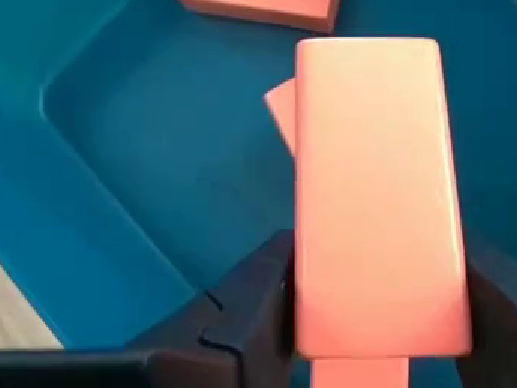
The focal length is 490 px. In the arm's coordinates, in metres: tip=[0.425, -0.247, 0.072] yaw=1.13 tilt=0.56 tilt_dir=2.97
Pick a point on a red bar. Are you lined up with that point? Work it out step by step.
Red bar: at (375, 195)
Spot straight below the gripper: (371, 247)
Gap right in the image ≈ 0.002 m
Gap up in the image ≈ 0.009 m
Image right, in the arm's axes = (cos(yaw), sin(yaw)) = (cos(1.13), sin(1.13)) = (0.427, 0.904)
Image up, in the arm's axes = (-sin(yaw), cos(yaw)) = (-0.904, 0.427)
Move = gap right * image right + gap up * image up = 0.002 * (0.427, 0.904) + 0.009 * (-0.904, 0.427) = (-0.007, 0.006) m
Goal = tip + move = (0.425, -0.247) + (-0.007, 0.006) = (0.418, -0.241) m
Length of the move = sqrt((-0.007)^2 + 0.006^2) = 0.009 m
Lined up (within 0.02 m)? 0.009 < 0.02, so yes
